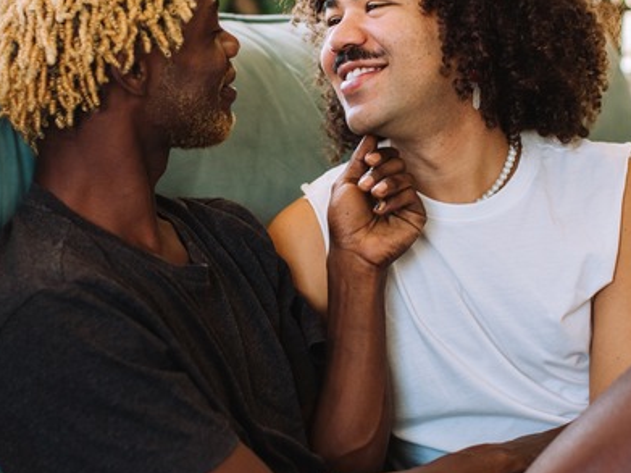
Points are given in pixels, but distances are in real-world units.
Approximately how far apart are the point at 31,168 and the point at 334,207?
335 millimetres

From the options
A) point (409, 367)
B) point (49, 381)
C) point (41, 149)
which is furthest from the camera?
point (409, 367)

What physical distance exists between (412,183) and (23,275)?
0.53m

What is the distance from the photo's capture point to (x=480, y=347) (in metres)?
1.52

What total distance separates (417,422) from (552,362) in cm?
17

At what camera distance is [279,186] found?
1661mm

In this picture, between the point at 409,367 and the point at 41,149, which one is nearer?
the point at 41,149

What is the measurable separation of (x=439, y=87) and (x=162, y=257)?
415 mm

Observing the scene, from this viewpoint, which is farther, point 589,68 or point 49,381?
point 589,68

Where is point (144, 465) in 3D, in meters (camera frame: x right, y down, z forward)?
(-0.14, 0.18, 1.08)

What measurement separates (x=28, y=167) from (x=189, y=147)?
16 cm

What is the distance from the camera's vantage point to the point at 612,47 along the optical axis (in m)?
2.10

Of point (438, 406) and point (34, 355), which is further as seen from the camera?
point (438, 406)

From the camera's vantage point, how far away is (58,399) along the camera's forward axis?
109 cm

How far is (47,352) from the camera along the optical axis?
1093 millimetres

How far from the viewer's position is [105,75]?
1.24 meters

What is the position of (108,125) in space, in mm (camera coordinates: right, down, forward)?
(-195, -105, 1266)

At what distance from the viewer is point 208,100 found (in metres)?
1.32

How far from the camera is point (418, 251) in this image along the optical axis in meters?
1.55

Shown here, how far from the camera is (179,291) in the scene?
1251 millimetres

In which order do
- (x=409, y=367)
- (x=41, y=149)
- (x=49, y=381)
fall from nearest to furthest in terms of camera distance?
(x=49, y=381) → (x=41, y=149) → (x=409, y=367)

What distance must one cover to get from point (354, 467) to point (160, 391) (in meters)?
0.39

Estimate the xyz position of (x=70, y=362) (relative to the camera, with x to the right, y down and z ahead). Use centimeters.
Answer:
(-20, 10, 108)
